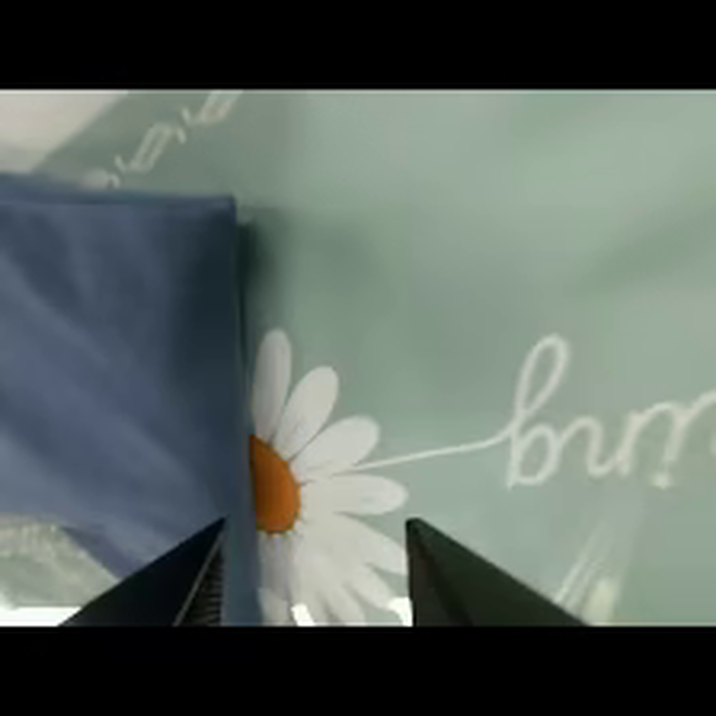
the point at column 55, row 119 distance from viewpoint	0.26 metres
camera depth of the point at column 500, row 525	0.21 metres
closest between the point at column 365, row 413 and the point at column 87, row 311	the point at column 365, row 413
the point at column 452, row 420 range from camera	0.21 metres
the point at column 423, row 458 vs the point at column 637, row 161 farther	the point at column 423, row 458
